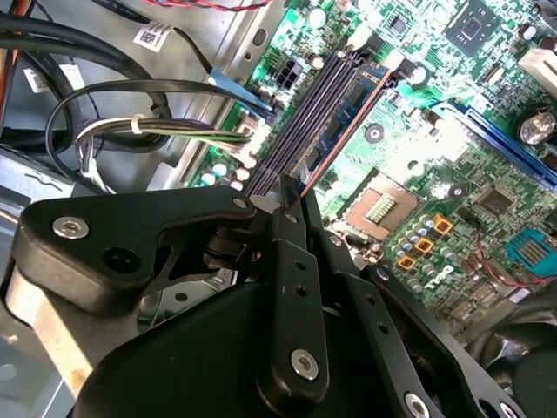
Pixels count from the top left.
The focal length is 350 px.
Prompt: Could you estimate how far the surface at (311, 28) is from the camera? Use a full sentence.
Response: The depth of the surface at (311, 28) is 17.8 cm.

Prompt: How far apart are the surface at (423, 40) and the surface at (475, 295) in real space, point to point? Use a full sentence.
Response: The actual distance between the surface at (423, 40) and the surface at (475, 295) is close to 20.4 cm.

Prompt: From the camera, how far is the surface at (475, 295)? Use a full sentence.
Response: The camera sees the surface at (475, 295) at a depth of 27.7 cm.

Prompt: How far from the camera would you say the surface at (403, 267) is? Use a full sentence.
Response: From the lens, the surface at (403, 267) is about 26.2 cm away.

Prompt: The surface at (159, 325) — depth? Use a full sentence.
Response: From where the picture was taken, the surface at (159, 325) is about 6.7 cm away.

